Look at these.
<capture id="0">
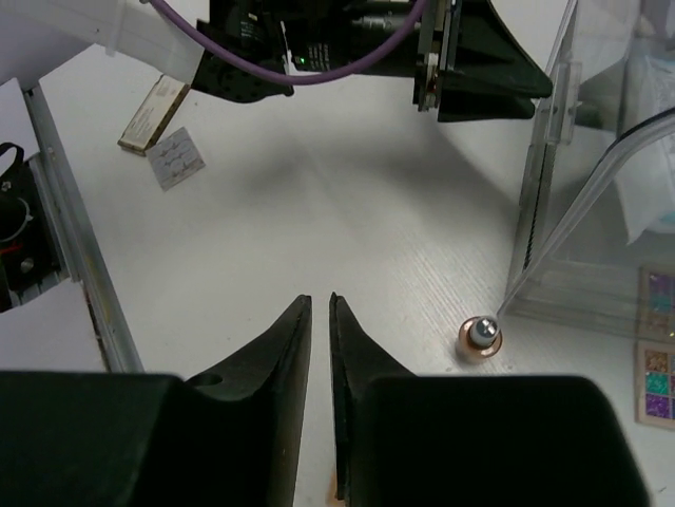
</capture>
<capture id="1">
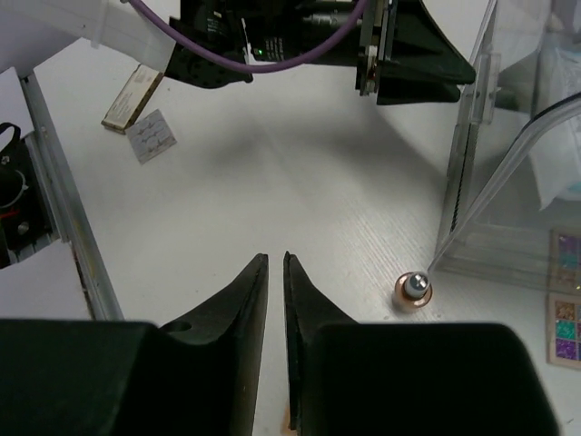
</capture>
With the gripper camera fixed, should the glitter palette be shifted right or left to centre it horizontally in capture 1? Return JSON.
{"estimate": "left"}
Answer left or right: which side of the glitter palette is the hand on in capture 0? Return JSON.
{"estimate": "left"}
